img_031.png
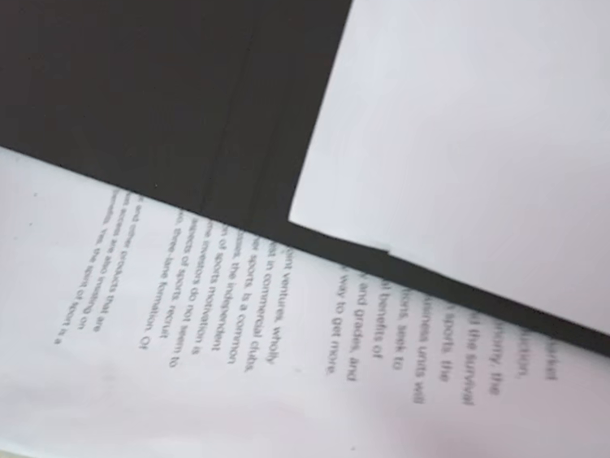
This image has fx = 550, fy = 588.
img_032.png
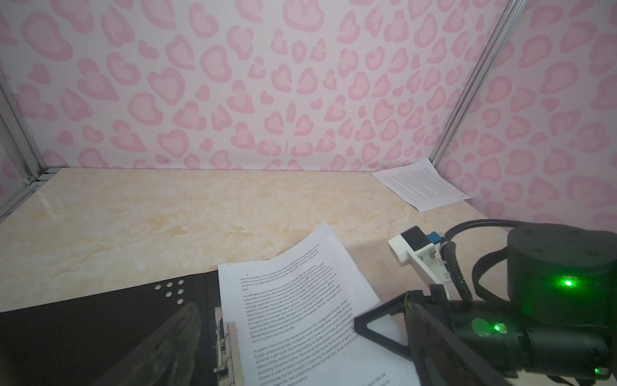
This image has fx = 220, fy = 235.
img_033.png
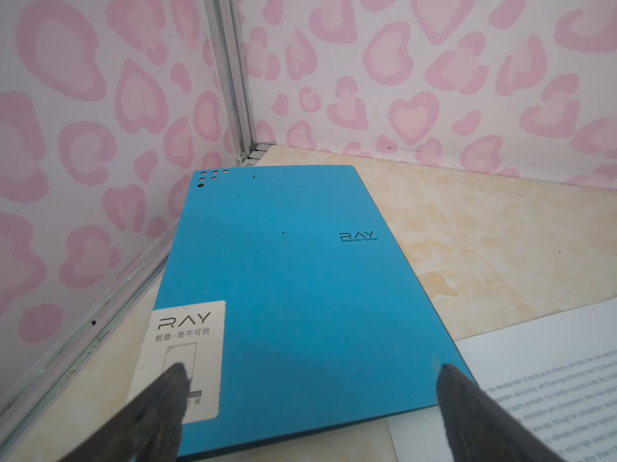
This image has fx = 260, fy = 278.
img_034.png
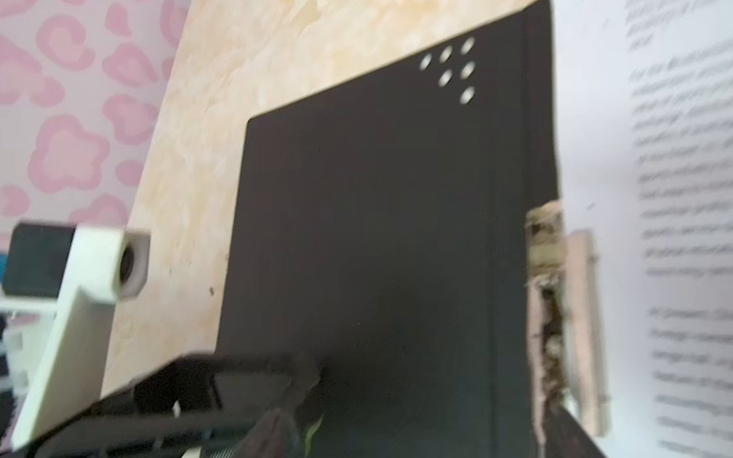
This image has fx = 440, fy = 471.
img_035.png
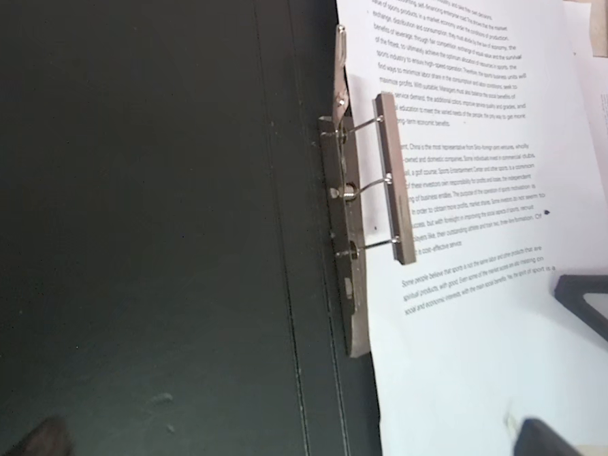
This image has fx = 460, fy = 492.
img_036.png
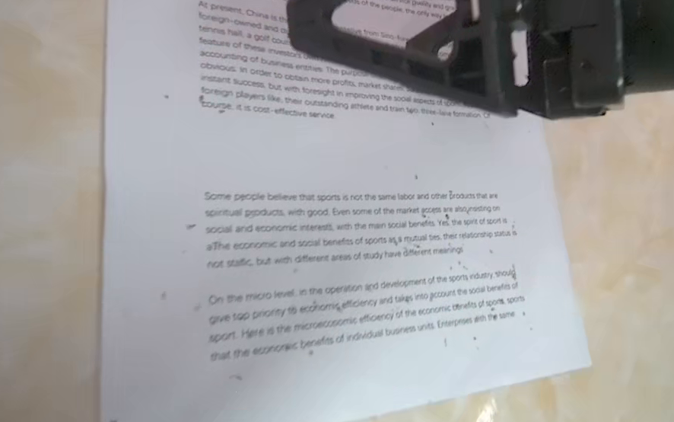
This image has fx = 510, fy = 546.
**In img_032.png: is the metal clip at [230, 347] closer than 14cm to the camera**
no

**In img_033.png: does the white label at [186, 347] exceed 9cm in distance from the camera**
yes

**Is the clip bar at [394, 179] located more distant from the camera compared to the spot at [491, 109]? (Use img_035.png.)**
no

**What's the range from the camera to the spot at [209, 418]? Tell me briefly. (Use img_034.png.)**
The spot at [209, 418] lies at roughly 17.1cm from the camera.

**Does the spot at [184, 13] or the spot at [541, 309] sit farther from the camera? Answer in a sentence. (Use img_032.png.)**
In terms of distance to the camera, between the spot at [184, 13] and the spot at [541, 309] the larger belongs to the spot at [184, 13].

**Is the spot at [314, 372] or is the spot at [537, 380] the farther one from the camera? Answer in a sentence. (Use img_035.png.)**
Out of the spot at [314, 372] and the spot at [537, 380], the one further from the camera is the spot at [537, 380].

